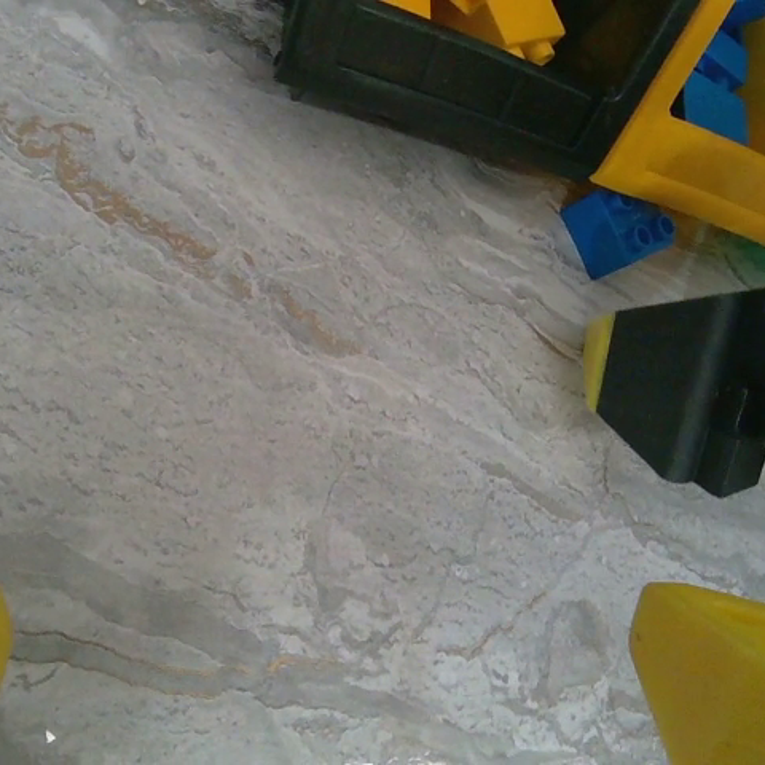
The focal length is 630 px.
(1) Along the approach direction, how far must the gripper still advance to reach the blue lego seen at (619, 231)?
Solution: 173mm more.
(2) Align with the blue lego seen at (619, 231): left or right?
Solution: That's right.
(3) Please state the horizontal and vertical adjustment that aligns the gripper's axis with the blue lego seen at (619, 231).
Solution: Go 115mm right and 21mm up.
